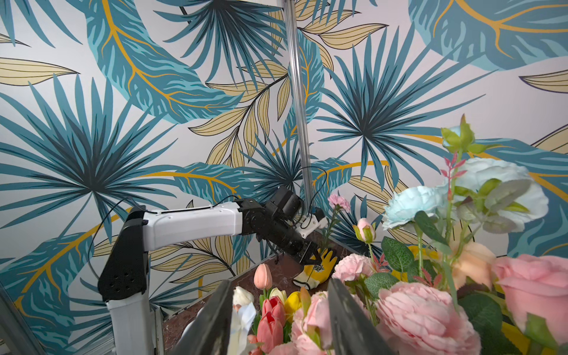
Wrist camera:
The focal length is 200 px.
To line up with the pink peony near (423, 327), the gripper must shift right.
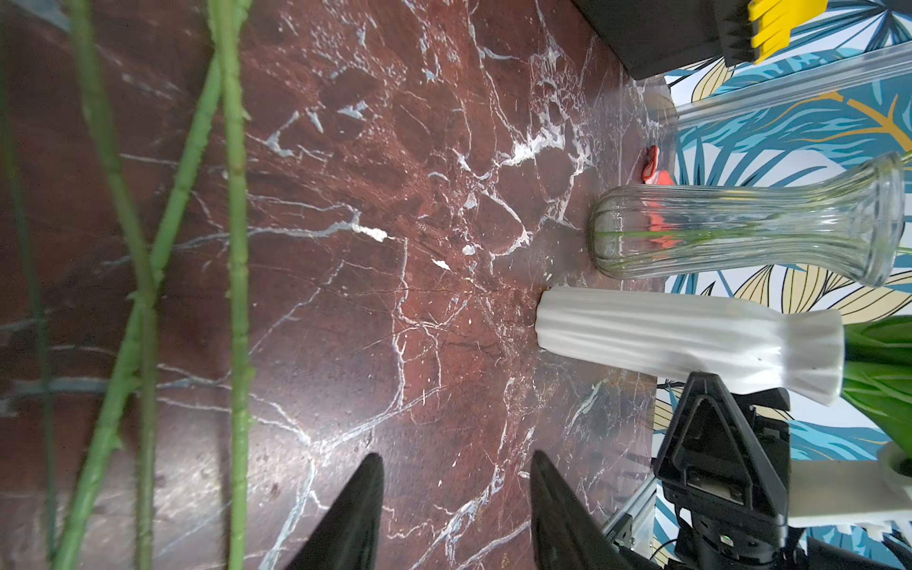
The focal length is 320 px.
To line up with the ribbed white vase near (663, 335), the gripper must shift right.
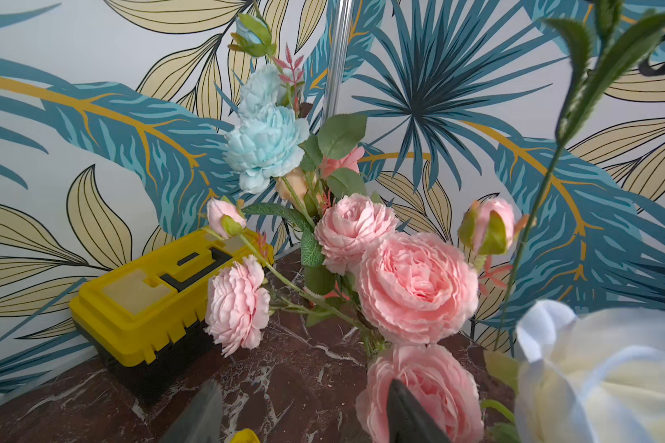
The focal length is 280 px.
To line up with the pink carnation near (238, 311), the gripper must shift left.
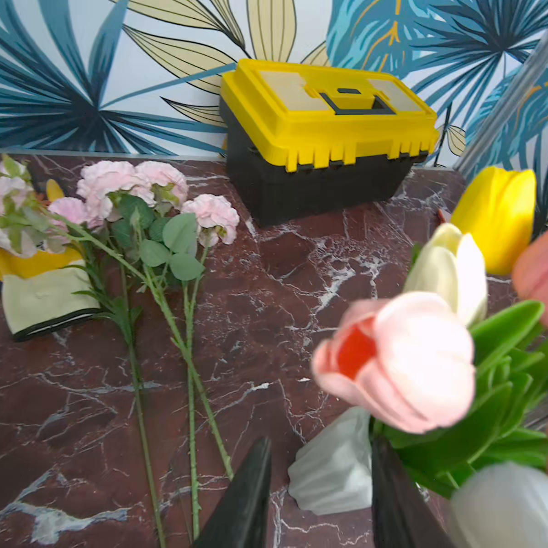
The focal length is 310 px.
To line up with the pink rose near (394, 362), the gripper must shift right.
